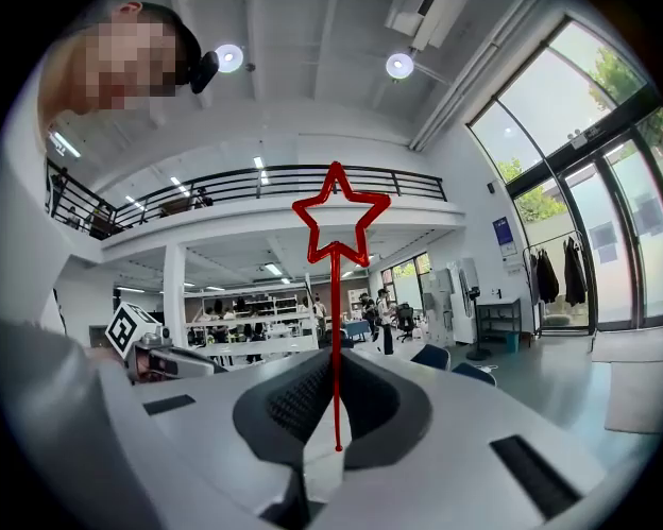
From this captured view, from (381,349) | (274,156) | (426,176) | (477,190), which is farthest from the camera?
(274,156)

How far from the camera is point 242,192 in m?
2.910

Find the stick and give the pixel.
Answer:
(336, 344)

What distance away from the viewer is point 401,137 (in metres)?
3.666

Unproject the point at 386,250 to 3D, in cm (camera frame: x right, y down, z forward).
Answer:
(191.8, -52.8, 545.1)

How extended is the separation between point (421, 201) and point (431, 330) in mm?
3385

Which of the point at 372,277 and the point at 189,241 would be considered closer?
the point at 189,241

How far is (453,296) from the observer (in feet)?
9.931

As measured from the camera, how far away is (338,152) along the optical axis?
3449 mm

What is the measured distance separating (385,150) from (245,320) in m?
5.003

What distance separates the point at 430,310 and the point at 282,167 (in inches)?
193.06

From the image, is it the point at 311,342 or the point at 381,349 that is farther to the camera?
the point at 381,349

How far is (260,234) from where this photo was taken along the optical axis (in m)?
2.413

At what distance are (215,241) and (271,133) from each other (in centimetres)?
295.0

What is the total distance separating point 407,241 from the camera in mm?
4860

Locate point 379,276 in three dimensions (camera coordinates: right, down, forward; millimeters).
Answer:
(1914, 461, 6186)

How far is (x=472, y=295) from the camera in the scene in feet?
6.739

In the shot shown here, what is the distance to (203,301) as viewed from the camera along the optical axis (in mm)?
2581
